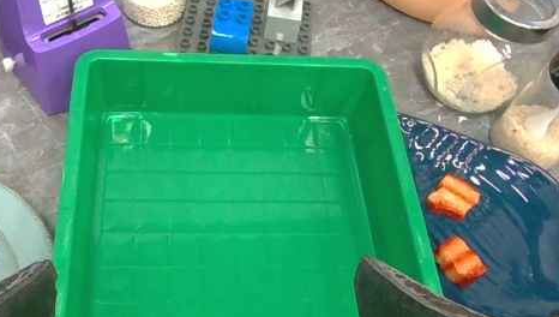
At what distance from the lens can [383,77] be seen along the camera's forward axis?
43.7cm

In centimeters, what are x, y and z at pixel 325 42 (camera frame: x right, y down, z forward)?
(4.4, -11.5, 54.0)

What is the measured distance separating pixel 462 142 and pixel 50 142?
345 millimetres

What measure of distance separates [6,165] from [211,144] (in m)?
0.17

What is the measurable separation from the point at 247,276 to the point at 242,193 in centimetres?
7.1

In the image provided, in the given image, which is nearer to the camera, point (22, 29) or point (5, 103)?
point (22, 29)

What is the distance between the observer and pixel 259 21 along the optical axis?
0.51 metres

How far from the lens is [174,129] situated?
0.44 m

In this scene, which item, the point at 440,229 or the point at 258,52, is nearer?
the point at 440,229

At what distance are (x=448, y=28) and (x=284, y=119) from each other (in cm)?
16.6

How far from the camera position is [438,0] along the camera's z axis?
55.0 centimetres

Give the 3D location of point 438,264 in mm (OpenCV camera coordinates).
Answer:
(120, 82, 407)

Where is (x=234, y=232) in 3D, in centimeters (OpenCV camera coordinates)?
(-3.6, 5.8, 39.8)

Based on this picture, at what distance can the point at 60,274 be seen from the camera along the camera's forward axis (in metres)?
0.30

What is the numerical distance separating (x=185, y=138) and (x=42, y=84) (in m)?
0.12

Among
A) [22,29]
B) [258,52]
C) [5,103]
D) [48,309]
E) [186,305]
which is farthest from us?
[258,52]

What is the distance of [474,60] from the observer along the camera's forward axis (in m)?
0.47

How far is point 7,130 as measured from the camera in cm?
41.2

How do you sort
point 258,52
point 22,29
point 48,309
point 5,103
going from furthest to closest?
point 258,52
point 5,103
point 22,29
point 48,309

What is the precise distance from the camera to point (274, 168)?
43.8cm

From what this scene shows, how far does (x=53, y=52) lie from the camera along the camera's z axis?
0.39 m

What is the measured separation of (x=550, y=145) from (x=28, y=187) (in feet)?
1.42

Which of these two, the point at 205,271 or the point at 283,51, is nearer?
the point at 205,271
